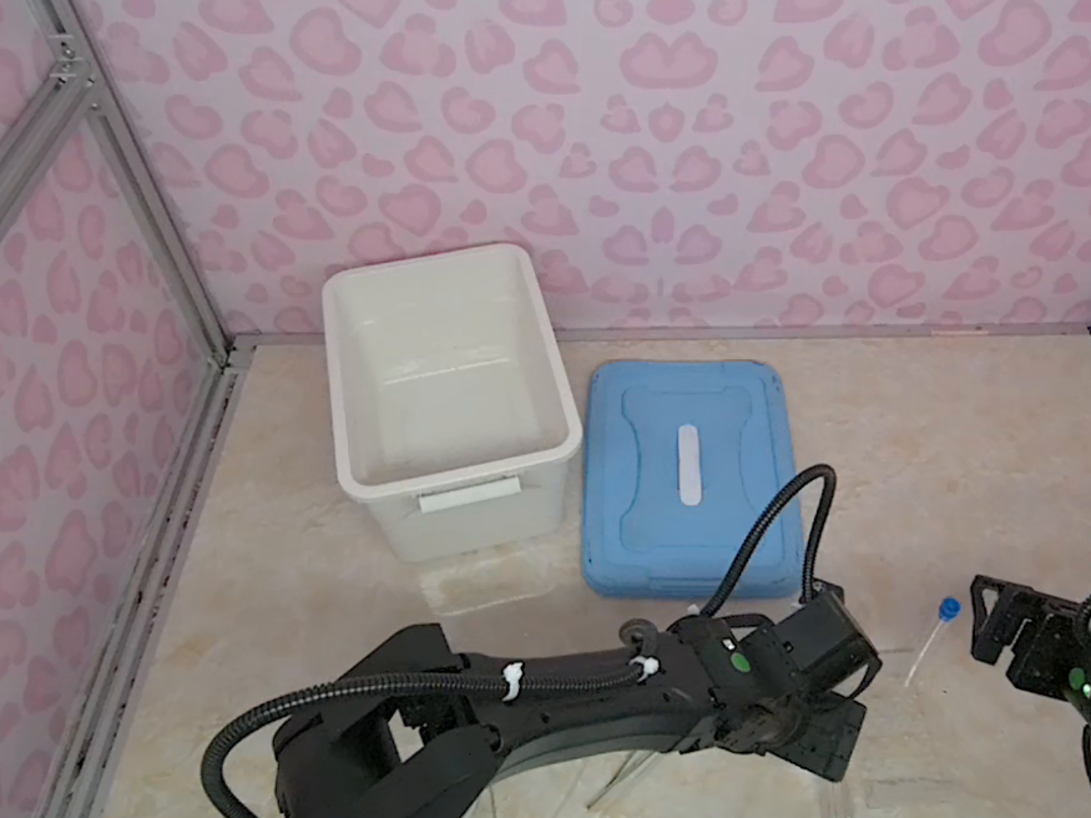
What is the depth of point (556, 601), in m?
0.99
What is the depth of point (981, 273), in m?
1.20
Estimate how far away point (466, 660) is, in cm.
50.4
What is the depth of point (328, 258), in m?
1.16
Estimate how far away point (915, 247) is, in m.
1.17
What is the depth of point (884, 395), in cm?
117.6
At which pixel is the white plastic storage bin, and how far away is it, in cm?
(451, 409), 115.4 cm
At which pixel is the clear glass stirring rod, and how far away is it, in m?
(569, 791), 0.863 m
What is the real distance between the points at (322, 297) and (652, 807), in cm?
63.6
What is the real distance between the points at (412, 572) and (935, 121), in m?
0.76
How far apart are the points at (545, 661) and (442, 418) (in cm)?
64.1
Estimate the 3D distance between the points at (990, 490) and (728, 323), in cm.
39.6
